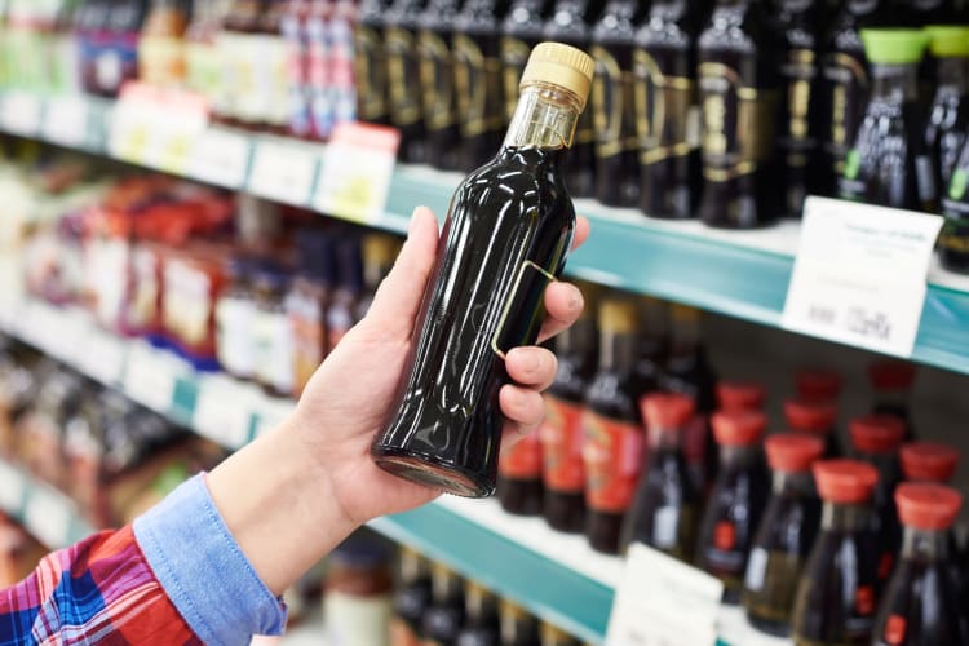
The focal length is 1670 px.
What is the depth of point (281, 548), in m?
0.87
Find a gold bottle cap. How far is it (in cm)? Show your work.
Pixel: (561, 69)
Edge pixels: (529, 57), (591, 79)
Apparent size = √((591 − 529)² + (79 − 57)²) = 66 px
Real size ≈ 3.1 cm
Distance = focal length × real size / apparent size = 1670 × 3.1 / 66 = 78.4 cm
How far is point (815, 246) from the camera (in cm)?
86.0
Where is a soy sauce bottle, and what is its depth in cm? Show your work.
Pixel: (487, 287)
Edge pixels: (425, 481), (569, 47)
Apparent size = √((569 − 425)² + (481 − 47)²) = 457 px
Real size ≈ 22.2 cm
Distance = focal length × real size / apparent size = 1670 × 22.2 / 457 = 81.1 cm
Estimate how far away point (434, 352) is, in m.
0.81
